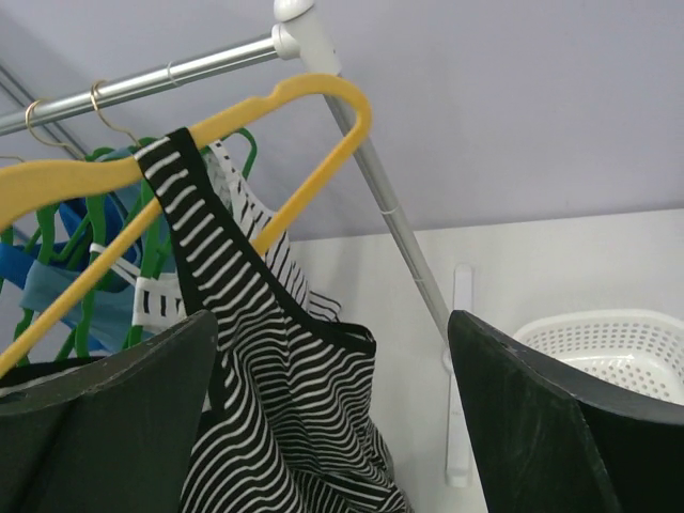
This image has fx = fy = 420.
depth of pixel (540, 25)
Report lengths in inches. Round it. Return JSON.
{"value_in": 22}
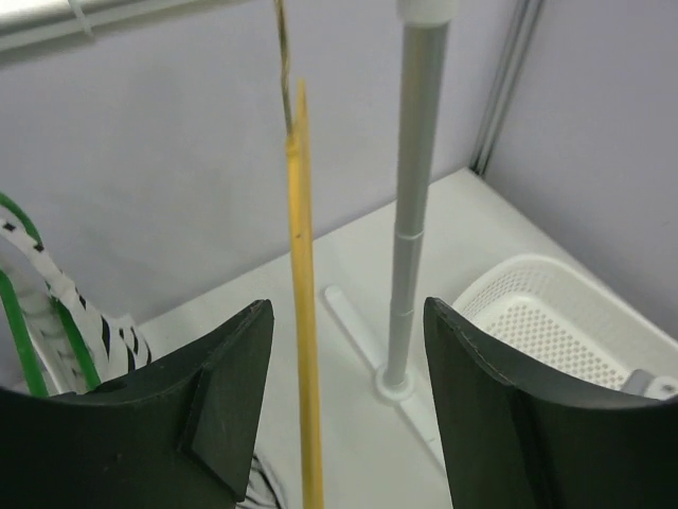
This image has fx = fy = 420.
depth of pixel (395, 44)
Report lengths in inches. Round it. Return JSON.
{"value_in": 23}
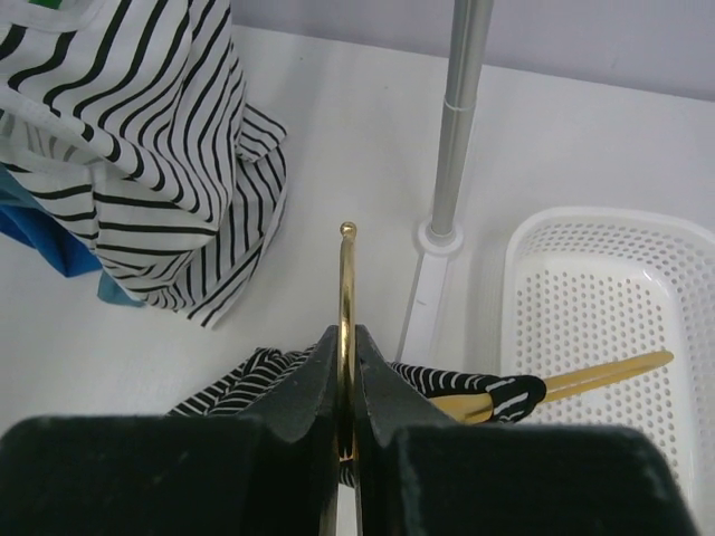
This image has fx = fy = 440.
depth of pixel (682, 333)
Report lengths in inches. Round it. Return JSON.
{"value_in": 19}
